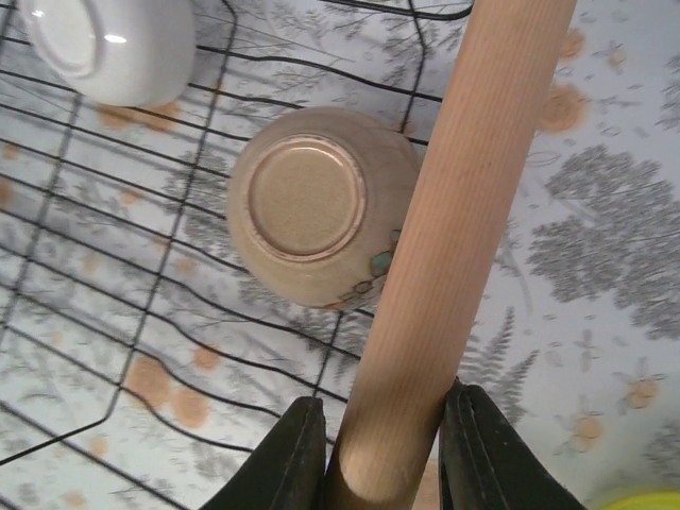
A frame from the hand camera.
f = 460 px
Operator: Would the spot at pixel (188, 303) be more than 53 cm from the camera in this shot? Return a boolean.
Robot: false
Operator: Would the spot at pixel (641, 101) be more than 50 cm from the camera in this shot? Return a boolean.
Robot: false
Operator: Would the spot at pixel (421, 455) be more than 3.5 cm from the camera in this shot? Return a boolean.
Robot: true
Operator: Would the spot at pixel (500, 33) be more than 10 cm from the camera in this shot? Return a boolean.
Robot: false
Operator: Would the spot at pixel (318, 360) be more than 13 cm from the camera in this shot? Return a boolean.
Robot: true
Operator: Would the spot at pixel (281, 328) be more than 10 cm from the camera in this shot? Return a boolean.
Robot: true
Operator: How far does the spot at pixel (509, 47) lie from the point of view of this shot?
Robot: 8.1 cm
